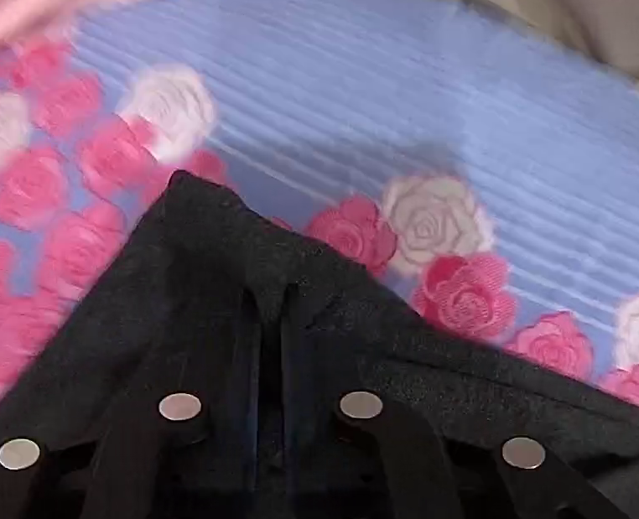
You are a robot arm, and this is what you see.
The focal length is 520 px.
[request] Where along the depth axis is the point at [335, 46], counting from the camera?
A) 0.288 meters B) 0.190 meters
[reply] B
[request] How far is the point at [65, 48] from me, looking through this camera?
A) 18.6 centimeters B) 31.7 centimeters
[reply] A
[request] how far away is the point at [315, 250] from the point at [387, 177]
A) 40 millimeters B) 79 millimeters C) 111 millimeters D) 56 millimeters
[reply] A
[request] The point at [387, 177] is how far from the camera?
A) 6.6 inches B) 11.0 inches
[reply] A
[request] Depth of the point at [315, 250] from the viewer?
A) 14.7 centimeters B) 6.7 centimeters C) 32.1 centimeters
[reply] A
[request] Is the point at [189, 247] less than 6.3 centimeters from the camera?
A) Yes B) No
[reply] B
